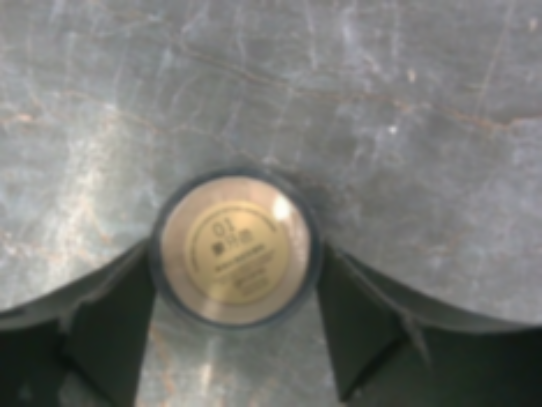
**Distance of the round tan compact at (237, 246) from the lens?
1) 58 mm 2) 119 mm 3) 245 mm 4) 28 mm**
2

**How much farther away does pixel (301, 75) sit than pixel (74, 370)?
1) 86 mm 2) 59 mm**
1

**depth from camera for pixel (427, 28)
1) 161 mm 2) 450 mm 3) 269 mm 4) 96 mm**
1

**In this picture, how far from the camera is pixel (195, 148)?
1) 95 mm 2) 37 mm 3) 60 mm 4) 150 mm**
4

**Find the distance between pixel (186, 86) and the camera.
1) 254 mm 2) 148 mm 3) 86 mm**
2

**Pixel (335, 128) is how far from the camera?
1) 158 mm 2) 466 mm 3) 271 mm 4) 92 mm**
1

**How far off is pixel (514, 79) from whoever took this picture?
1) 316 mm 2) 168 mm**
2

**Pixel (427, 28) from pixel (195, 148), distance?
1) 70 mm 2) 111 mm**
2

